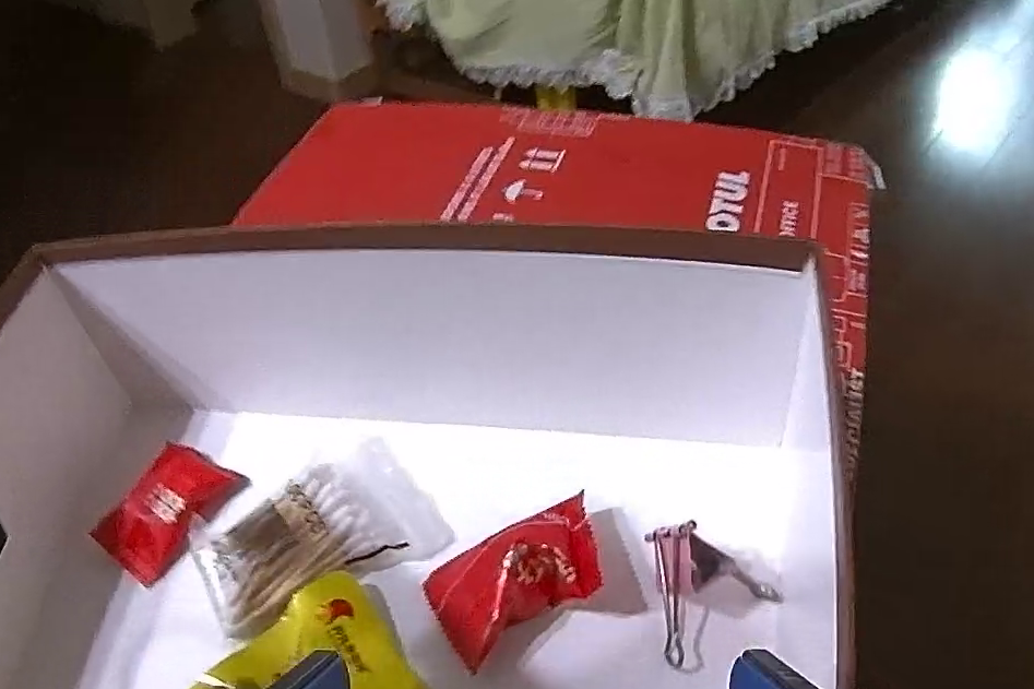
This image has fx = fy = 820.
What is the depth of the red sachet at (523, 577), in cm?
31.5
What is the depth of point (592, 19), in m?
1.295
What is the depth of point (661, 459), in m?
0.352
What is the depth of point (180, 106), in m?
2.000
